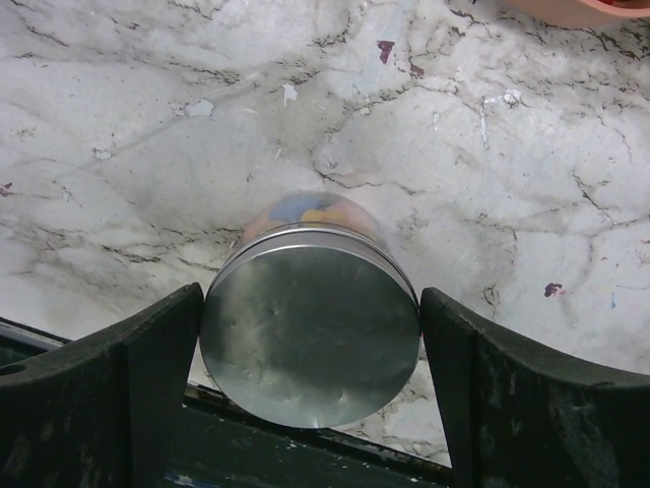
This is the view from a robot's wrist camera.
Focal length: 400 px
Of the pair pixel (21,400) and pixel (24,260), the one farther out is pixel (24,260).
The camera is separated from pixel (110,224) by 8.0 inches.
The distance from the camera to pixel (620,125) is 7.3 inches.
The range from the camera to pixel (459,219) is 7.9 inches.
The actual distance between pixel (385,18) and pixel (21,400) is close to 7.0 inches.
Of pixel (609,15) and pixel (385,18), the more distant from the viewpoint is pixel (385,18).
